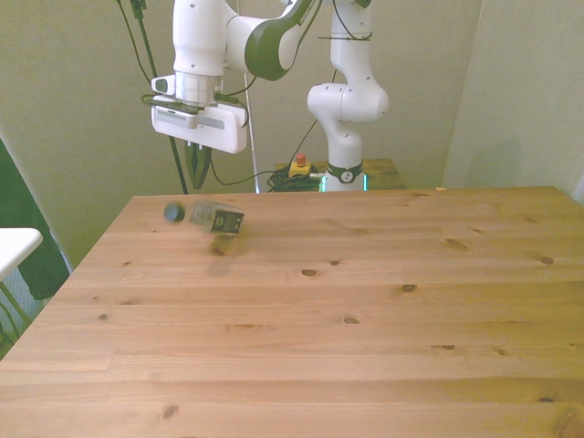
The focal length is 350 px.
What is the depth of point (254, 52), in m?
0.59
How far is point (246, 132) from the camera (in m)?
0.64
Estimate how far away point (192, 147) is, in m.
0.68
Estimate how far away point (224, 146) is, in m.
0.64
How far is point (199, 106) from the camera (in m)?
0.62
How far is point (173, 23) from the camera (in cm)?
56.7
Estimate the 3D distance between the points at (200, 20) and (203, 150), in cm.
21.8
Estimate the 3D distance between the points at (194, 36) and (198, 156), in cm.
21.1
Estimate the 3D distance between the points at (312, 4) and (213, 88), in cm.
25.8
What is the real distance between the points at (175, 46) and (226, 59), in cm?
9.5
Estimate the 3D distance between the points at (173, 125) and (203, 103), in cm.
8.9
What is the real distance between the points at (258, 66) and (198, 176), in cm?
24.1
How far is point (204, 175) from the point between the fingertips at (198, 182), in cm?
2.2
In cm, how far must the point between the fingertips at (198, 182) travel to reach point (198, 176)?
2.4
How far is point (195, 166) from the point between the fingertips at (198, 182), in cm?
4.1
